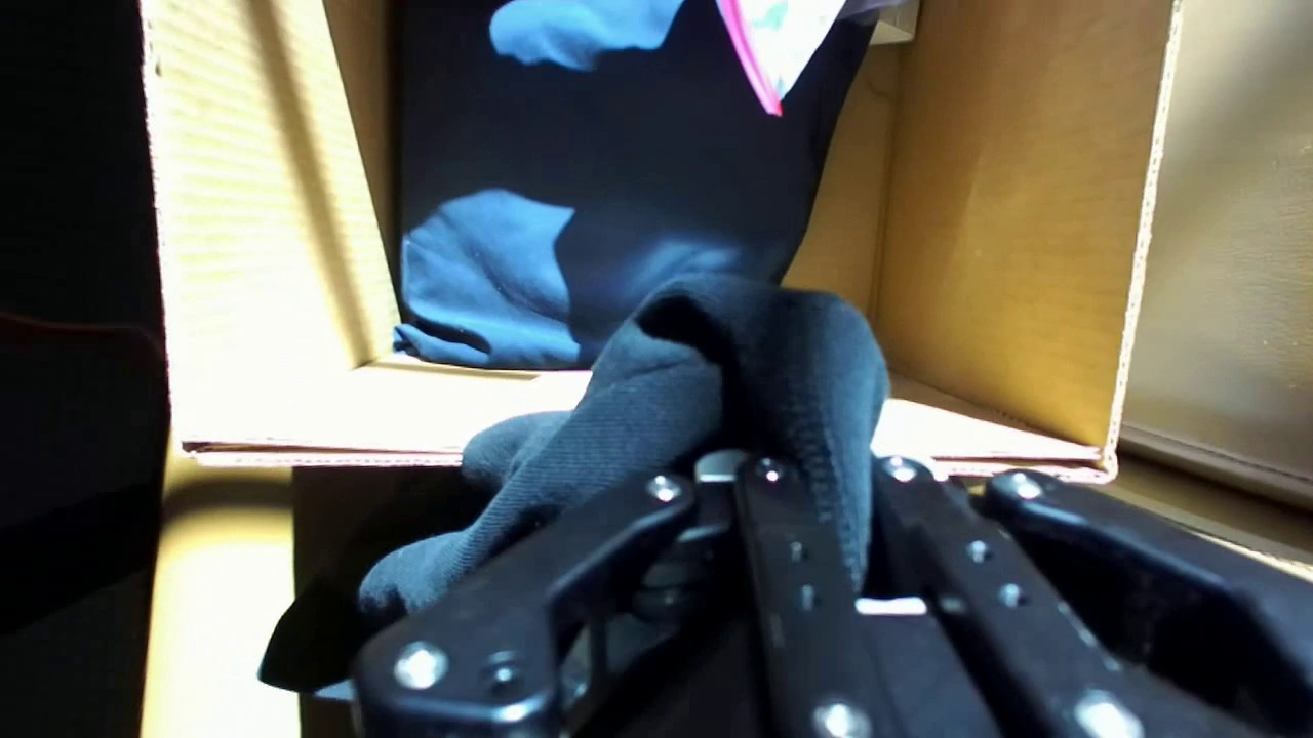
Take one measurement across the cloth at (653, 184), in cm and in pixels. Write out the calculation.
True size ~ 24.4 cm
Edges: (401, 181), (817, 187)
Size in pixels = sqrt((817 - 401)**2 + (187 - 181)**2) = 416 px
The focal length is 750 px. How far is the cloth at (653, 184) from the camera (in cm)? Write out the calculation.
Distance from the camera = focal length * true size / size in pixels = 750 * 24.4 / 416 = 44.0 cm
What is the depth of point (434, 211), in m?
0.44
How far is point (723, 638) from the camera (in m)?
0.10
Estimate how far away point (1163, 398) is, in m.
0.28
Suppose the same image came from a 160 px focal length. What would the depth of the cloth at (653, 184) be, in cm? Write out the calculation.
Distance from the camera = focal length * true size / size in pixels = 160 * 24.4 / 416 = 9.4 cm
